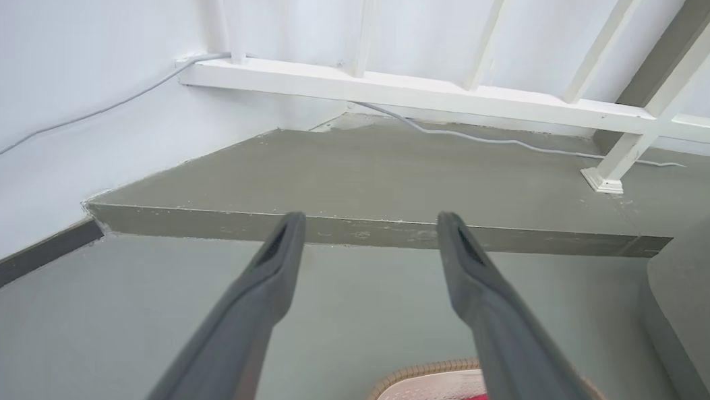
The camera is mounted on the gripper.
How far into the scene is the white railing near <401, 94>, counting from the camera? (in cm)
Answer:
Approx. 55.3 centimetres.
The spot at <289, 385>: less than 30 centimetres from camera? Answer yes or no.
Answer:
No.
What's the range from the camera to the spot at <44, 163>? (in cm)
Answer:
Approx. 44.6 centimetres.
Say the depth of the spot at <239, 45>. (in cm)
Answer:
Approx. 50.0 centimetres.
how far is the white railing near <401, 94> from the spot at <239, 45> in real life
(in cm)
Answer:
Approx. 26.5 centimetres.
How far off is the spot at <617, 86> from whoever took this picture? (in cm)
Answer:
Approx. 85.1 centimetres.
